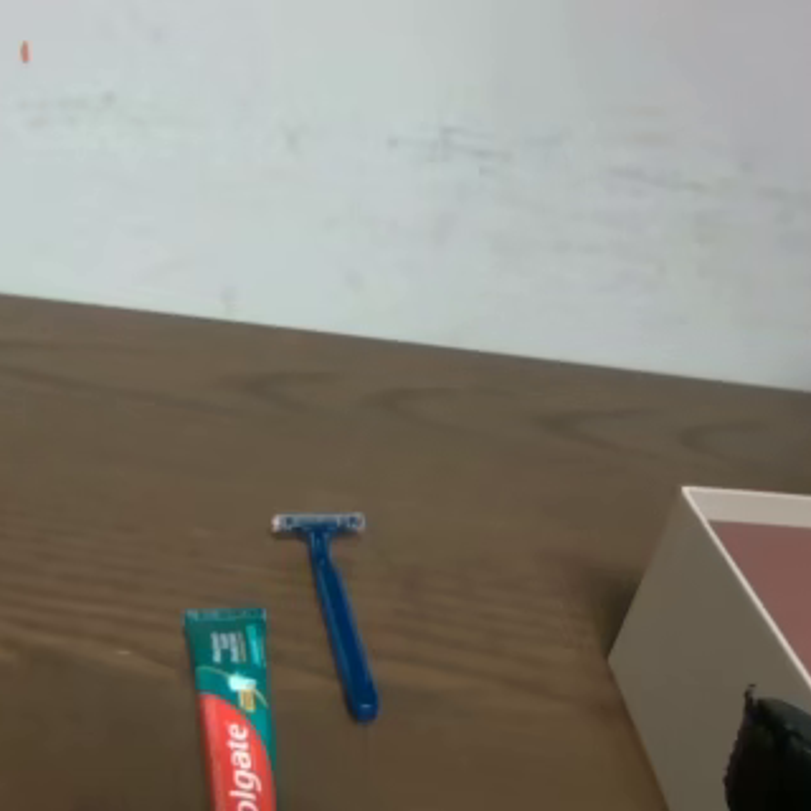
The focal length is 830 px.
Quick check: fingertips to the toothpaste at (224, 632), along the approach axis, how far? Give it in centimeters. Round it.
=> The toothpaste at (224, 632): 19 cm.
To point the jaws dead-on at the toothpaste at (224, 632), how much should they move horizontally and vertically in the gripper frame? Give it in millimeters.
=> It's 39 mm left and 133 mm down.
